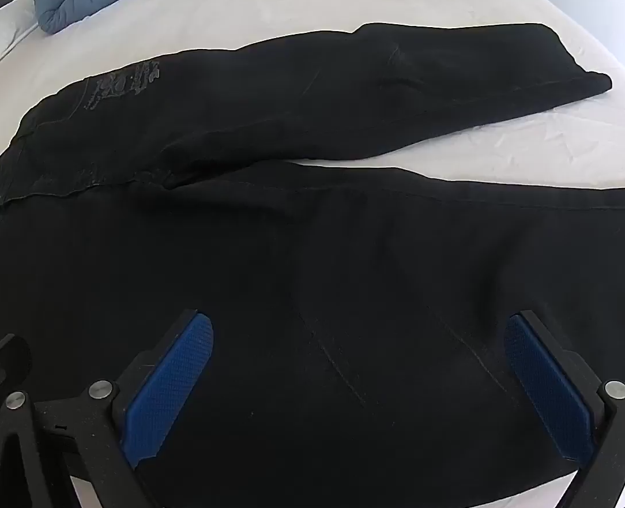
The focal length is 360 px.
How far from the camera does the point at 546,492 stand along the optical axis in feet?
0.445

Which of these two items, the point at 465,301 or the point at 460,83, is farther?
the point at 460,83

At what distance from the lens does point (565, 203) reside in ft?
0.759

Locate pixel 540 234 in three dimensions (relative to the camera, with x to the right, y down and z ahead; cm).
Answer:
(16.4, -1.1, 21.9)

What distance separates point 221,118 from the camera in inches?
11.64

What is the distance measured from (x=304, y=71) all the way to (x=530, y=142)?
9.23 inches

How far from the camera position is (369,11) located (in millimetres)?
420

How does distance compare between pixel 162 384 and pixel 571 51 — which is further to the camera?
pixel 571 51

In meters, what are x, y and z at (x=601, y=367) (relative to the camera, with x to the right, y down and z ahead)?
(0.182, 0.081, 0.166)

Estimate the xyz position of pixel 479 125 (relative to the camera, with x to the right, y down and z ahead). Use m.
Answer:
(0.151, -0.116, 0.281)

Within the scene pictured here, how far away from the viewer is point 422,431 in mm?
166

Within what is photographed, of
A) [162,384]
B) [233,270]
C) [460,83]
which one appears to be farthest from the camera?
[460,83]

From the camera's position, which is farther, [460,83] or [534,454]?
[460,83]

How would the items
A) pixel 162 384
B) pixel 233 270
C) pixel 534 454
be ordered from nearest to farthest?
pixel 162 384, pixel 534 454, pixel 233 270

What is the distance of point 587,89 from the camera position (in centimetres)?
29.9

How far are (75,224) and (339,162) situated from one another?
8.82 inches

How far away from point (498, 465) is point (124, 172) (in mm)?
337

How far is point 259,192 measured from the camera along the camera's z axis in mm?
250

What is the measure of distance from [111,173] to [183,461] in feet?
0.757

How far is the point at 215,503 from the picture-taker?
0.151 meters

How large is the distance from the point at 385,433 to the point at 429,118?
253 mm

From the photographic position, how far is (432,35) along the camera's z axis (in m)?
0.366
